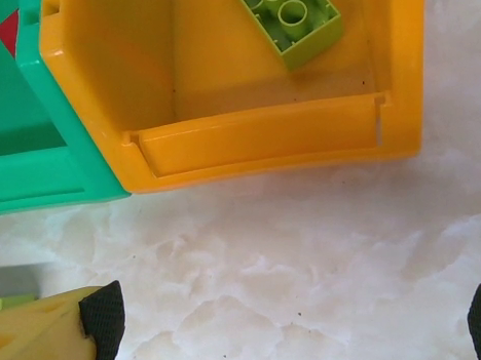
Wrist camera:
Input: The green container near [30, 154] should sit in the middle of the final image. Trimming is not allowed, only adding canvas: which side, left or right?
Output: left
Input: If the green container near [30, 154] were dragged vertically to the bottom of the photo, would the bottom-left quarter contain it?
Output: yes
